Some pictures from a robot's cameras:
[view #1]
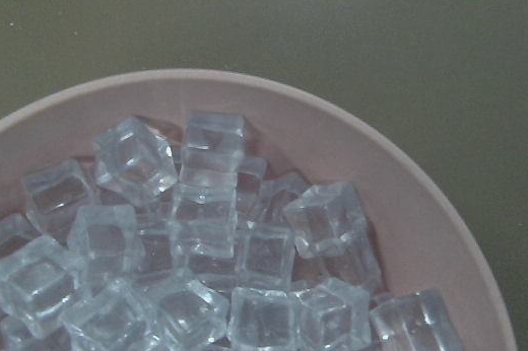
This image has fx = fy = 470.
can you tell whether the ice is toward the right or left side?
Left.
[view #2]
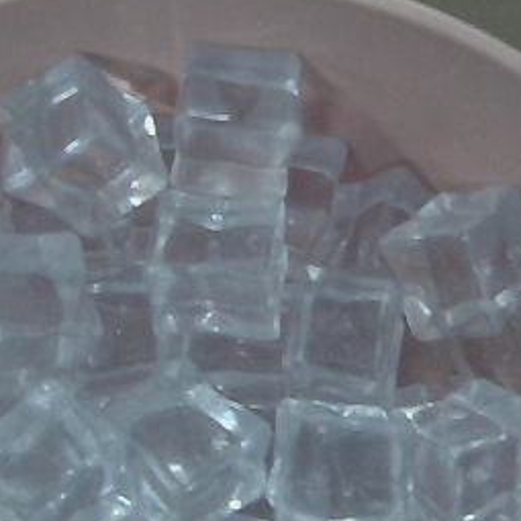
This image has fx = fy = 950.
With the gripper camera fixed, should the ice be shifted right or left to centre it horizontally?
Right.
